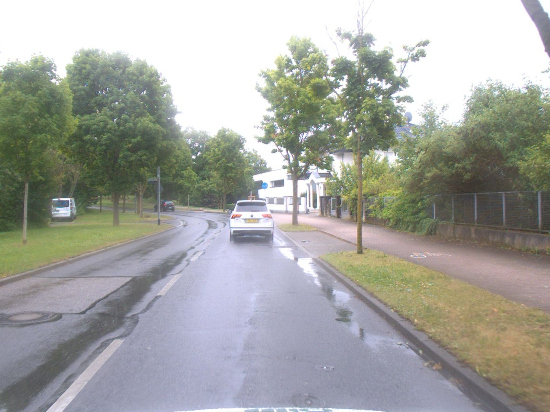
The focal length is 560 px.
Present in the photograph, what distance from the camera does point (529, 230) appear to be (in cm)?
1571

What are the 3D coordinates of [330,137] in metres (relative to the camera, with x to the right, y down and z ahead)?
(3.08, -3.60, 30.67)

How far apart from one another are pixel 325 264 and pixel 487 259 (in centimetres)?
426

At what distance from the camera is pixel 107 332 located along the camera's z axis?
6726 millimetres

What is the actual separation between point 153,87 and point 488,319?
2901cm

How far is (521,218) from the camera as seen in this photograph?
15.5 meters

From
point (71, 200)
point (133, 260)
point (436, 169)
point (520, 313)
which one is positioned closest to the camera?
point (520, 313)

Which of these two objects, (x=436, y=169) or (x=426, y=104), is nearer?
(x=436, y=169)

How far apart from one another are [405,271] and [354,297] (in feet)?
8.14

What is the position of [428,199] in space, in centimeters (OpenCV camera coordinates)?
(584, -22, 2128)

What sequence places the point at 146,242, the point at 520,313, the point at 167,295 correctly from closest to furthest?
1. the point at 520,313
2. the point at 167,295
3. the point at 146,242

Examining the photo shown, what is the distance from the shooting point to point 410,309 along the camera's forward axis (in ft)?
25.9

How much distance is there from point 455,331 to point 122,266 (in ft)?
32.3

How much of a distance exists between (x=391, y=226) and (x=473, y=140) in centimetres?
1145

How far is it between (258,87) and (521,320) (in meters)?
26.2

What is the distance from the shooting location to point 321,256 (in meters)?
16.2

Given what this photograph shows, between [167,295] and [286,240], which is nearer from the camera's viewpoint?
[167,295]

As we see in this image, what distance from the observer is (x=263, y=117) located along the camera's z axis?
33.1 m

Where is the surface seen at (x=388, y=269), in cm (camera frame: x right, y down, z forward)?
(250, 133, 1232)

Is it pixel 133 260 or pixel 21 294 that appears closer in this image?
pixel 21 294

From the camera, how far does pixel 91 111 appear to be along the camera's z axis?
3254cm

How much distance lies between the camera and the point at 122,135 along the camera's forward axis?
104ft

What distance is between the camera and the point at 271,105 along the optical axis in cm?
3157
